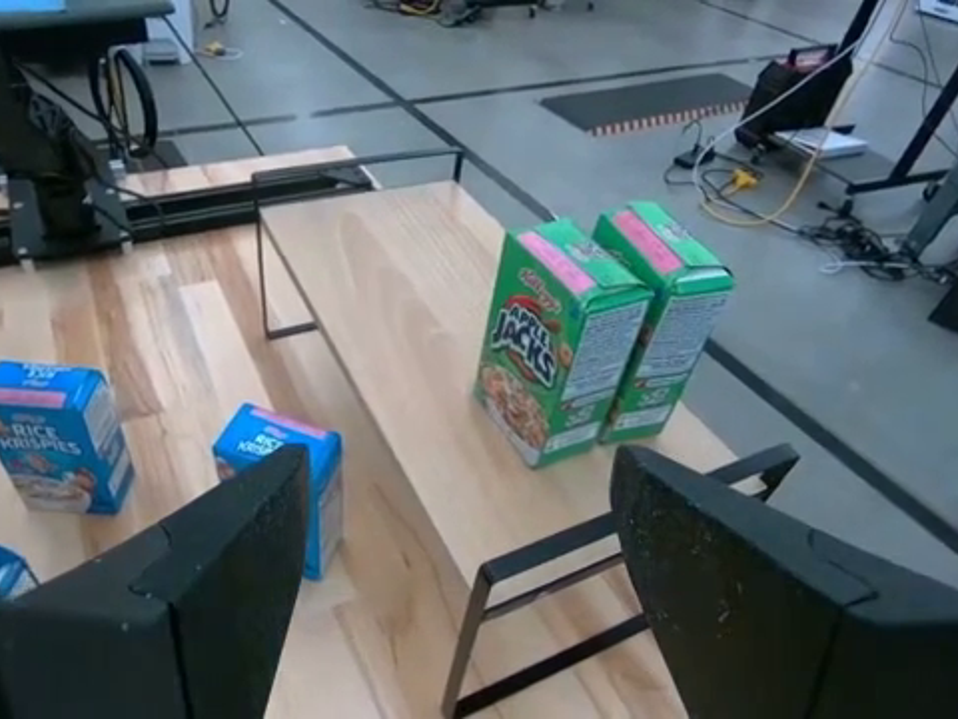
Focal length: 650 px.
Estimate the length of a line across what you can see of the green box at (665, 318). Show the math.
Real size ≈ 12.2 cm
Opposite edges: (661, 209), (669, 417)
Size in pixels = √((669 - 661)² + (417 - 209)²) = 208 px
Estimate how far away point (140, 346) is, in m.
0.649
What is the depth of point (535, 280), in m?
0.332
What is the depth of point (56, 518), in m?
0.497
